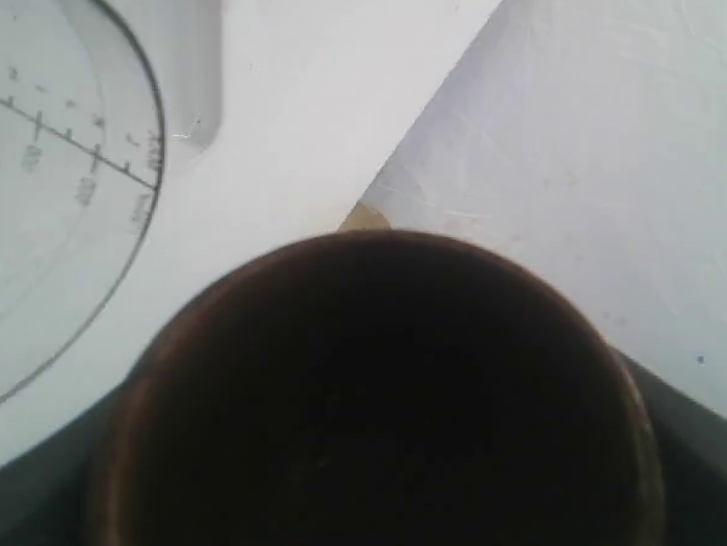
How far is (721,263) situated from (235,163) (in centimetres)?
57.8

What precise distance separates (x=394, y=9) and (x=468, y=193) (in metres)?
0.279

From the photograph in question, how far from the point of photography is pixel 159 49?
1.073 ft

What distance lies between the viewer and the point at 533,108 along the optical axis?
79.9 centimetres

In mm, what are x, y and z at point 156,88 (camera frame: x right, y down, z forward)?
(-119, -106, 340)

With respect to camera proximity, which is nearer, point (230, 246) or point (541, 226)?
point (230, 246)

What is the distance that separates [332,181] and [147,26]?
338 mm

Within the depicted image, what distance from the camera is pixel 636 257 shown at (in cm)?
72.5

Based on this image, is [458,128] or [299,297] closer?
[299,297]

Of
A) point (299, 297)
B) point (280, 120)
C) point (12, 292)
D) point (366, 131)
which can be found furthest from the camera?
point (366, 131)

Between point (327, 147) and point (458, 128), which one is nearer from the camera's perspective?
point (327, 147)

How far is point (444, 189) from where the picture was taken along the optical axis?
2.579 ft

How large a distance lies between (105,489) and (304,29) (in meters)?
0.427

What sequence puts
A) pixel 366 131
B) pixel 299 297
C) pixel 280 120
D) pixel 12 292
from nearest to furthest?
pixel 299 297, pixel 12 292, pixel 280 120, pixel 366 131

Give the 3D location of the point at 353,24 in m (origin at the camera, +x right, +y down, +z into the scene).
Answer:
(-0.009, -0.215, 0.511)

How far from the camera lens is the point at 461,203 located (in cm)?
77.7

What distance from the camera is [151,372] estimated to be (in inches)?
3.28

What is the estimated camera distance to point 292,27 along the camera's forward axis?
1.416ft

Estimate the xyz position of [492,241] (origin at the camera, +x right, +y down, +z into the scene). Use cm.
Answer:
(16.3, -4.0, 75.5)

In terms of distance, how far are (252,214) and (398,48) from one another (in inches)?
10.18

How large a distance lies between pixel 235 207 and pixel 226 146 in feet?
0.211

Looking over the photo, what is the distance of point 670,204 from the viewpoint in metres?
0.736

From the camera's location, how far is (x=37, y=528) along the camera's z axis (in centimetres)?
6.6
